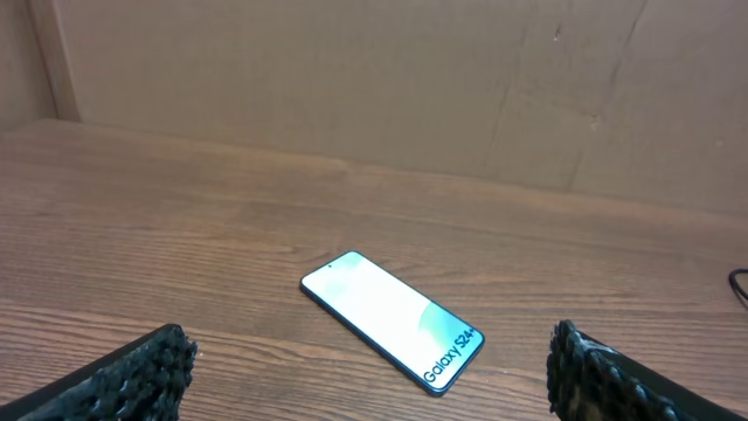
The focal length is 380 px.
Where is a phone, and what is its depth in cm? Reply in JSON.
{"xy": [406, 326], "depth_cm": 31.5}
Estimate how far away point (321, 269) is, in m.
0.364
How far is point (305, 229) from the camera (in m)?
0.435
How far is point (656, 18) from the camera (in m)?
0.505
